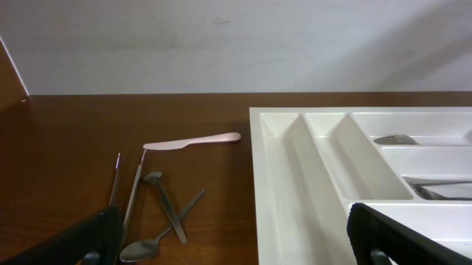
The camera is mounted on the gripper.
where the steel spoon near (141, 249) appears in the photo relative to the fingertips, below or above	Below
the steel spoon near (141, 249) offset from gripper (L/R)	Left by 4.1in
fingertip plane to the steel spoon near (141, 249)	4.2in
